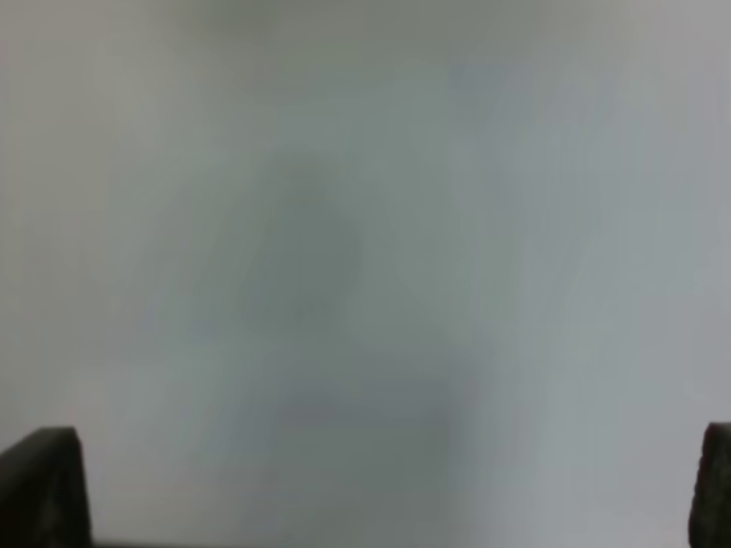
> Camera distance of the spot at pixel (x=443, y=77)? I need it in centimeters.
around 32.8 cm
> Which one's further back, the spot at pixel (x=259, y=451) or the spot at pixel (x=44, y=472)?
the spot at pixel (x=259, y=451)
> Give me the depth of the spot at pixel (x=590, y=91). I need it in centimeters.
around 32.6 cm
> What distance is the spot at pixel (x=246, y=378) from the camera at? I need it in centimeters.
around 30.8 cm
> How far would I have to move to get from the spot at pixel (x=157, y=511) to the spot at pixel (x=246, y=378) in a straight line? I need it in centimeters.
around 5.8 cm
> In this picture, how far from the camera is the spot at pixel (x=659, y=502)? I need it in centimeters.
around 30.0 cm
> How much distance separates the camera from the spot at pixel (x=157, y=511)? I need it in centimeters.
around 30.0 cm
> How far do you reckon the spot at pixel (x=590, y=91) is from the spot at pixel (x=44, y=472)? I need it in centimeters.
around 27.7 cm
